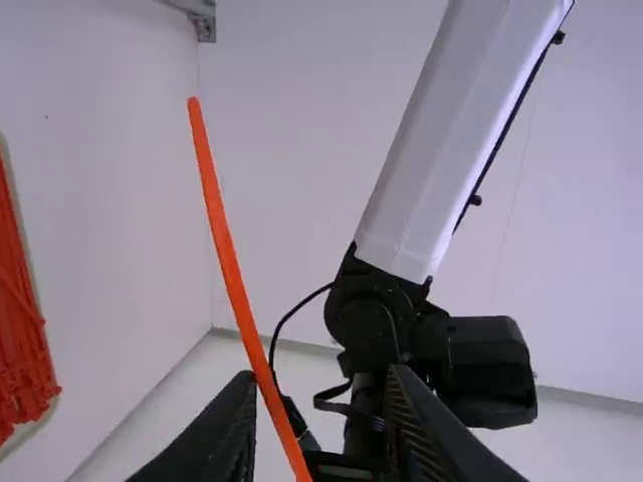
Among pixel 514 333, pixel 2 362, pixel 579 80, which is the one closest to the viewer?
pixel 514 333

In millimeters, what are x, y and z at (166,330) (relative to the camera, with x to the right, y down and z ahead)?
(-302, 164, 757)

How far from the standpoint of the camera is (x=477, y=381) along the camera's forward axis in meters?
0.262

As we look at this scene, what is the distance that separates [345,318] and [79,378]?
0.492m

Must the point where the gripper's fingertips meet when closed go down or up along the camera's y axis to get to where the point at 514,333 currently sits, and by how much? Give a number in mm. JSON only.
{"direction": "down", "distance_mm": 25}

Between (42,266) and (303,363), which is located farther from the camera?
(303,363)

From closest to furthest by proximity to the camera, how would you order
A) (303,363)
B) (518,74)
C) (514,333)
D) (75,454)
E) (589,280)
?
(518,74) < (514,333) < (75,454) < (589,280) < (303,363)

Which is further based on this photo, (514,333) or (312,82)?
(312,82)

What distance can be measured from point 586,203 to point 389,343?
1.971ft

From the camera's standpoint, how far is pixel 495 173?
68.7cm

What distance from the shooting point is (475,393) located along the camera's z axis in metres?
0.263

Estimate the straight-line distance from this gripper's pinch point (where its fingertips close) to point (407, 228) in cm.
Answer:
15.3

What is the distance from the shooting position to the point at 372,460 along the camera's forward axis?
225 mm

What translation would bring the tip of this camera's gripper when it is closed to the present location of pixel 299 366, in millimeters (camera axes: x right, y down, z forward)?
(-52, 233, 781)

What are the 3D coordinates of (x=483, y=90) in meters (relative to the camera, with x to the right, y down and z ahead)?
(0.083, -0.080, 0.203)

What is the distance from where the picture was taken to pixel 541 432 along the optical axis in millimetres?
741

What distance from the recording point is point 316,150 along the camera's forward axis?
29.36 inches

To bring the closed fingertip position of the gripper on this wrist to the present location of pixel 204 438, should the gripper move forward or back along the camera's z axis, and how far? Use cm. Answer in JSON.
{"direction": "back", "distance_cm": 3.2}

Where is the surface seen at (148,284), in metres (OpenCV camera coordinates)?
(-0.304, 0.068, 0.684)

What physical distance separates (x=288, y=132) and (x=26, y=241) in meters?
0.459

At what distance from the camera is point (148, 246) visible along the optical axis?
2.197 ft

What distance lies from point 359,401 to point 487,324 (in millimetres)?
104

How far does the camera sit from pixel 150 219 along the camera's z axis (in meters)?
0.666

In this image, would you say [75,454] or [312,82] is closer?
[75,454]

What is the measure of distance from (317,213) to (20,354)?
51.6cm

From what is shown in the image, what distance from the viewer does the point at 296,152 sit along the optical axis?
2.483 ft

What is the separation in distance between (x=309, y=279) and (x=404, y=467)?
765mm
